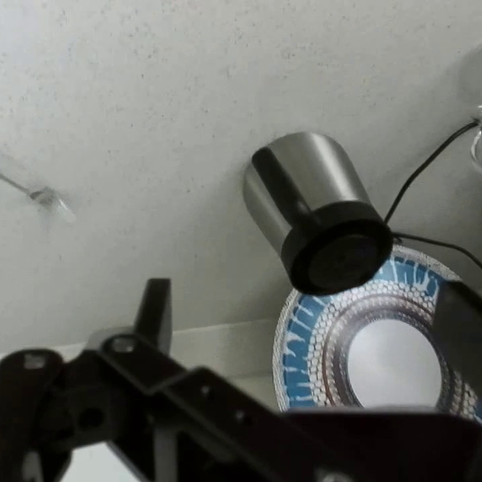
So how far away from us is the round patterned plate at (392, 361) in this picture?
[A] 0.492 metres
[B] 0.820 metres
[B] 0.820 metres

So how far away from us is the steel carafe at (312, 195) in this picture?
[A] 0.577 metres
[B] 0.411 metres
[A] 0.577 metres

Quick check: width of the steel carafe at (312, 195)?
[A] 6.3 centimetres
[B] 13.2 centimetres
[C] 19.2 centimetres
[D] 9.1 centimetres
[B] 13.2 centimetres

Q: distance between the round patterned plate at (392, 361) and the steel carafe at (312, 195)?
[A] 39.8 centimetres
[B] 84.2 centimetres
[A] 39.8 centimetres

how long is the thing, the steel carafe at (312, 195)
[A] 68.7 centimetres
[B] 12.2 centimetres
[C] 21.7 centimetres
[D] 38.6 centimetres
[C] 21.7 centimetres

